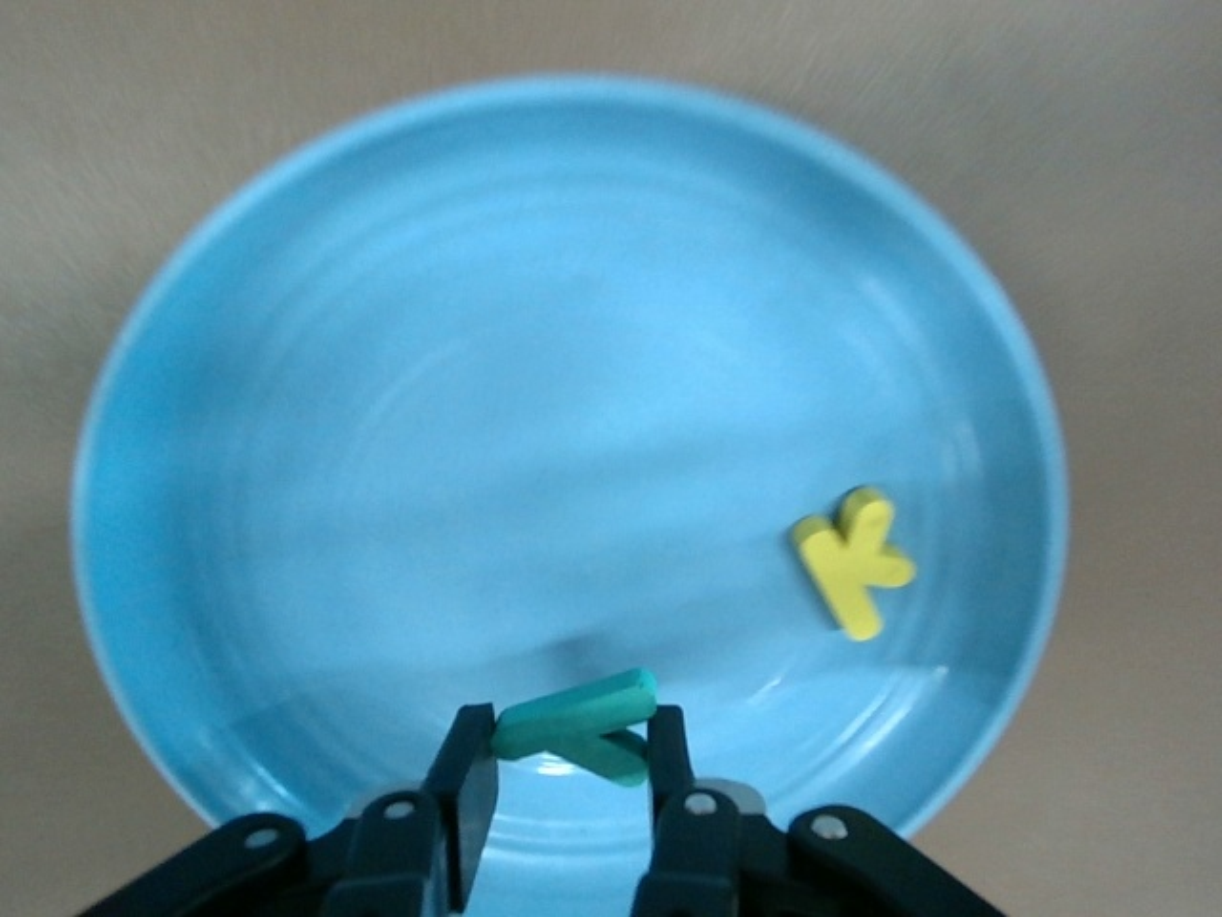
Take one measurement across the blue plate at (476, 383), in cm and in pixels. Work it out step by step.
Physical span: about 18.5 cm
Edges: (79, 455), (1062, 458)
Span in the image = sqrt((1062 - 79)^2 + (458 - 455)^2) = 983 px
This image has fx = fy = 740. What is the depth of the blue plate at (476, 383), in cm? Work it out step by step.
Distance = focal length * physical span / span in the image = 740 * 18.5 / 983 = 13.9 cm
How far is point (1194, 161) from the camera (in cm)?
15.0
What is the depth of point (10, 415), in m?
0.15
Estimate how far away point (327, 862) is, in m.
0.11
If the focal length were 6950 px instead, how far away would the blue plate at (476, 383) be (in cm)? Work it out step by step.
Distance = focal length * physical span / span in the image = 6950 * 18.5 / 983 = 130.8 cm
